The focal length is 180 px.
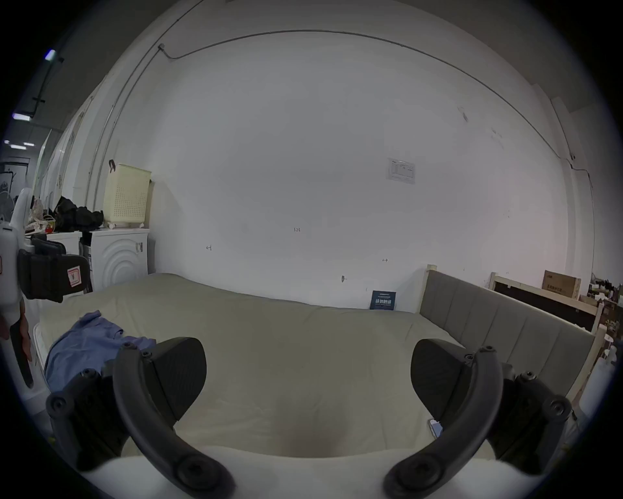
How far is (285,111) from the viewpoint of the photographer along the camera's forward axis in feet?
3.63

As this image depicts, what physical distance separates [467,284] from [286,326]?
922 mm

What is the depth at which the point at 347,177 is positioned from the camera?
1.14 m

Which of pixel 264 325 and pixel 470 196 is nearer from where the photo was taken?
pixel 264 325

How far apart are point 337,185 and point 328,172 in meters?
0.10

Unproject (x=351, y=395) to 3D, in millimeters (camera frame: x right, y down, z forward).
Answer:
(115, 423, 422)

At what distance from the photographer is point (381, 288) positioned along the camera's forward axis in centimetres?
119.1

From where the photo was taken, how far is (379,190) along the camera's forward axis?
114.3cm

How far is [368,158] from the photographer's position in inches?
44.30

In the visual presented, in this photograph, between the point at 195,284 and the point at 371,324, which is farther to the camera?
the point at 195,284

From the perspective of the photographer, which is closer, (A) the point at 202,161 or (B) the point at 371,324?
(B) the point at 371,324

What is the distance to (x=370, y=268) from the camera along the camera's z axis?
3.886 ft

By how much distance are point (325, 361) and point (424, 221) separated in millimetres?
1113

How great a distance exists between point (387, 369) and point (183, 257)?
1.50m

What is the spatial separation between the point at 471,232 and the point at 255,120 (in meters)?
1.91

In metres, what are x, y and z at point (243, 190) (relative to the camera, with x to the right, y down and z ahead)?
(-0.465, -0.404, 1.171)

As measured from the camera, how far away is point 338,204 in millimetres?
1159

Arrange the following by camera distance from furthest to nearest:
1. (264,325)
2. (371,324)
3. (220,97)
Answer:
1. (220,97)
2. (371,324)
3. (264,325)

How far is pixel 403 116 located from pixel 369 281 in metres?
1.30

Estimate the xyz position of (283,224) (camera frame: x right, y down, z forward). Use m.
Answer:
(-0.183, -0.163, 1.180)

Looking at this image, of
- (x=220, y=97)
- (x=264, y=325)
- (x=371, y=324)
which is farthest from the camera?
(x=220, y=97)

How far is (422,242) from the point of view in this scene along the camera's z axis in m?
1.16

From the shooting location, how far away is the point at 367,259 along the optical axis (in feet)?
3.87
